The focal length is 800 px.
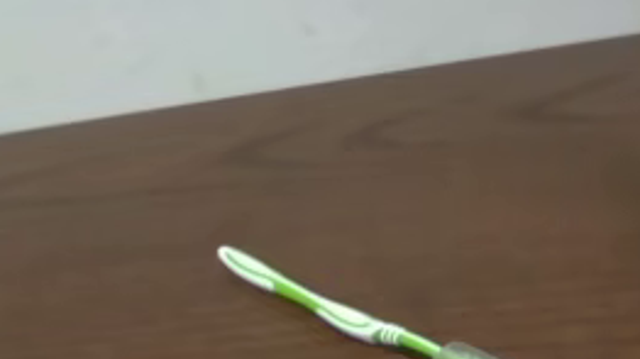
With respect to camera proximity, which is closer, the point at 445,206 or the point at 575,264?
the point at 575,264

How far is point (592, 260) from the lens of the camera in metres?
0.392

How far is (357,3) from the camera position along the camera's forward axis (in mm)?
592

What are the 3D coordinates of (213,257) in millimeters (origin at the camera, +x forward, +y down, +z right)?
(438, 43, -59)

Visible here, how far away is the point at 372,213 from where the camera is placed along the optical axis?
45.3cm

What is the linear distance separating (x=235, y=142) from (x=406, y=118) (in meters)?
0.120

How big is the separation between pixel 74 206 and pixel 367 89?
231 mm

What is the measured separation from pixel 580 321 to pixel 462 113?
0.223 meters

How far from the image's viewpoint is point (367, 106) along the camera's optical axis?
57.7cm

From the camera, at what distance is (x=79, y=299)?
0.420m

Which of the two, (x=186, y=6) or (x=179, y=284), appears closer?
(x=179, y=284)

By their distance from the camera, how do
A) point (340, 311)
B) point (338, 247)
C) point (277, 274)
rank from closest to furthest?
point (340, 311) < point (277, 274) < point (338, 247)

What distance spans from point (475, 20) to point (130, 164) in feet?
0.910

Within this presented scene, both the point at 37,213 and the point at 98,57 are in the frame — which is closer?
the point at 37,213

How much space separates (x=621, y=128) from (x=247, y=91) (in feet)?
0.906

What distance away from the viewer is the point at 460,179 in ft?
1.550

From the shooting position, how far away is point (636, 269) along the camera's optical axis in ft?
1.248

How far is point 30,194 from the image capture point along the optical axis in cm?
53.0

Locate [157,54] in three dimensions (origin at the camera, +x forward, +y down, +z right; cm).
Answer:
(60.1, -9.4, -12.3)

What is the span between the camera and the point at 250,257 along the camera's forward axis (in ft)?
1.421

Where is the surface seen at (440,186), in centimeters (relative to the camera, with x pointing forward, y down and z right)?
(47.0, 0.5, 7.1)

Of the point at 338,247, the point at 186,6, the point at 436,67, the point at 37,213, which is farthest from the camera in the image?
the point at 436,67

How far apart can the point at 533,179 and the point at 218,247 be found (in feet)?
0.609
